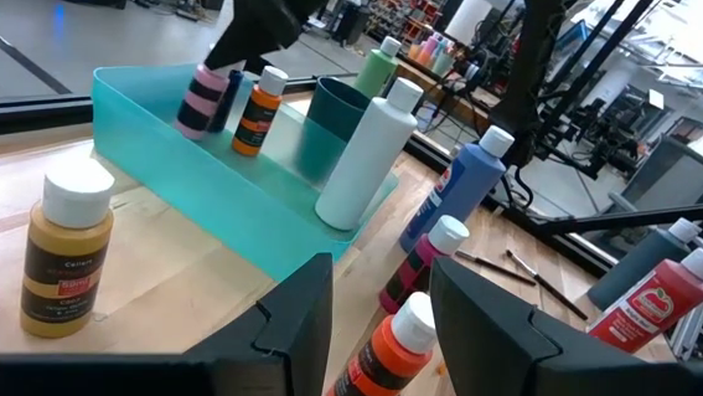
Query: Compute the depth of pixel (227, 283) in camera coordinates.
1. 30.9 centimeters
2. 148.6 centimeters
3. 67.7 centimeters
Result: 1
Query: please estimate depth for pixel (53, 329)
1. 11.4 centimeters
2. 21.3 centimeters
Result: 2
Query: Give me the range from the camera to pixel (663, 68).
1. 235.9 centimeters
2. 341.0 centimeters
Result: 2
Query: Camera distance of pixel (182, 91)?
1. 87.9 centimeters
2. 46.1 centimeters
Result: 2
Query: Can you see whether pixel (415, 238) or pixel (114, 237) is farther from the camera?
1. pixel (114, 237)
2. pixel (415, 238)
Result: 2
